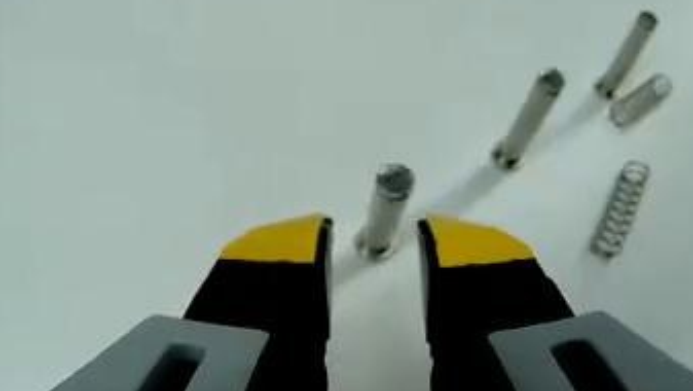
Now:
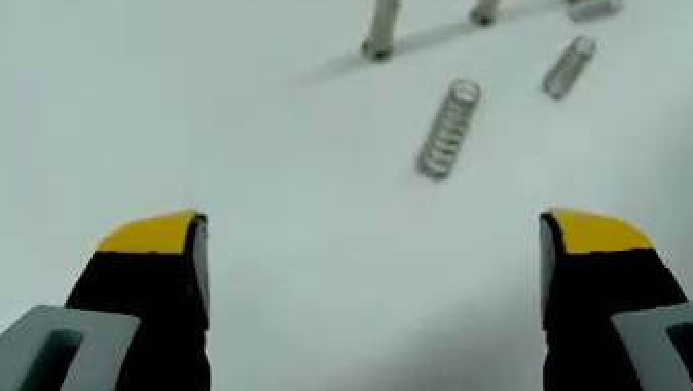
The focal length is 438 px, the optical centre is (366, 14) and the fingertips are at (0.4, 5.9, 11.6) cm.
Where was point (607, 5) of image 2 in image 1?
[653, 92]
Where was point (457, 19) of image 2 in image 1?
[474, 165]
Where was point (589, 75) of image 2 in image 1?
[644, 202]
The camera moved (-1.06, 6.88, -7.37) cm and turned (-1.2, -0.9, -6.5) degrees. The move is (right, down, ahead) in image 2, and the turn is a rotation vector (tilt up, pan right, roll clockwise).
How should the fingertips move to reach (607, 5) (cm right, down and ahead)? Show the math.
Match in image 1: (653, 92)
Lens distortion: too large to triangulate
Estimated depth ≈ 29.5 cm
Right of the camera ≈ 18.2 cm
Down from the camera ≈ -0.7 cm
From the fingertips = (right, down, depth) − fingertips = (18.2, -0.7, 29.5) − (0.4, 5.9, 11.6) = (17.8, -6.6, 17.9) cm
Would closing now pinch that exact spot? no
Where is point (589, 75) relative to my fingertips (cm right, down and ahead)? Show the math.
Match in image 1: (644, 202)
Lens distortion: too large to triangulate
Estimated depth ≈ 24.5 cm
Right of the camera ≈ 13.8 cm
Down from the camera ≈ 3.8 cm
From the fingertips = (right, down, depth) − fingertips = (13.8, 3.8, 24.5) − (0.4, 5.9, 11.6) = (13.4, -2.1, 12.9) cm
Would closing now pinch that exact spot? no
